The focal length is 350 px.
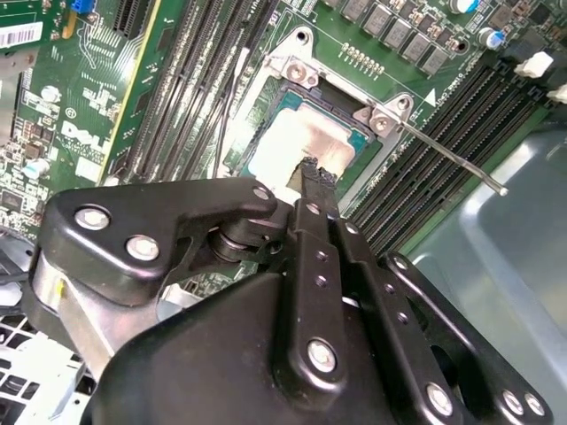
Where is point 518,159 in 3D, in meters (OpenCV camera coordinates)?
(0.119, -0.026, 0.175)

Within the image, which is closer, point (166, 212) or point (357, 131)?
point (166, 212)

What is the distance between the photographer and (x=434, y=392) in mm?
66

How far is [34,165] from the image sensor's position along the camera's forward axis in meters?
0.186

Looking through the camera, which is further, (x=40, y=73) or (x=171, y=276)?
(x=40, y=73)

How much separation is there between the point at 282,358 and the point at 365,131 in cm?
13.2

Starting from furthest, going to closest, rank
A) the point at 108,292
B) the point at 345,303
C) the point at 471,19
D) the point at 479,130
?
the point at 479,130, the point at 471,19, the point at 345,303, the point at 108,292

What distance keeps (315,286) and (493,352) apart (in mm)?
57

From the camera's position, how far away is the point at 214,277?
0.756 ft

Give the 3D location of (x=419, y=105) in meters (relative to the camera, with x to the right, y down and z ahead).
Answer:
(0.065, -0.050, 0.165)

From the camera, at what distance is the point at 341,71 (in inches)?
6.23

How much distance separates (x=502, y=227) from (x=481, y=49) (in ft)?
0.269

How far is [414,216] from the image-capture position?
0.197 metres

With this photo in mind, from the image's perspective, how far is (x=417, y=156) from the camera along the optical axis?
0.175 metres

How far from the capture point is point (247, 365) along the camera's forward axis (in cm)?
6.1

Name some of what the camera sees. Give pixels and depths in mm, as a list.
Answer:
- cpu (289, 141): 169 mm

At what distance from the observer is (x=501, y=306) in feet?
0.482

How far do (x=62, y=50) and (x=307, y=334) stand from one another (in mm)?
170
